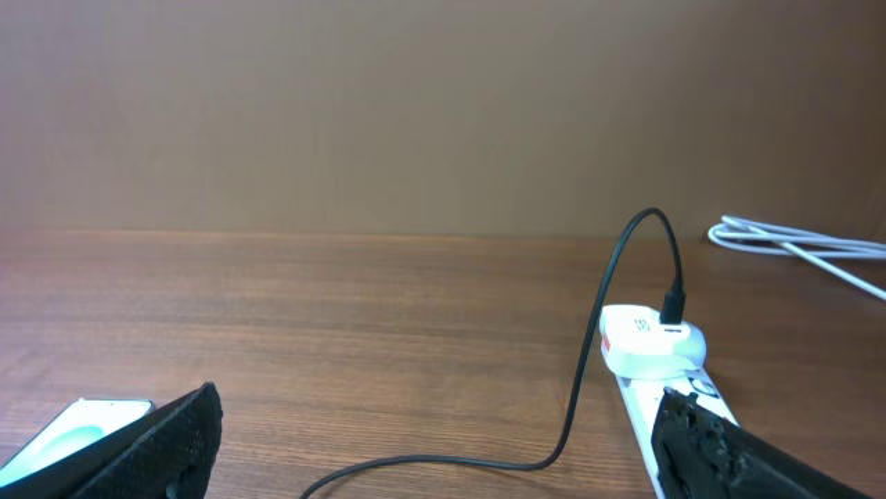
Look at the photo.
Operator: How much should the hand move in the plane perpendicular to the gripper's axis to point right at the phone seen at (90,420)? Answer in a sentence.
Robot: Go 10 inches to the left and 7 inches down.
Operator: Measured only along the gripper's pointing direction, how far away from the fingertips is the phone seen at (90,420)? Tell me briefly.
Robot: Around 7 inches to go.
